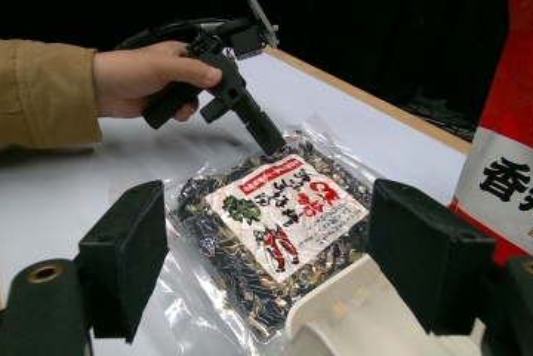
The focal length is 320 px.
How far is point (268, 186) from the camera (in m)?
0.319
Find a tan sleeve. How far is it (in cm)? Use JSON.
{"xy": [9, 88], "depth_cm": 29.7}
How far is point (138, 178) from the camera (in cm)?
34.5
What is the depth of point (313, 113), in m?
0.470
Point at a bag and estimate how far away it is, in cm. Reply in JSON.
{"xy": [504, 190], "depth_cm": 21.7}
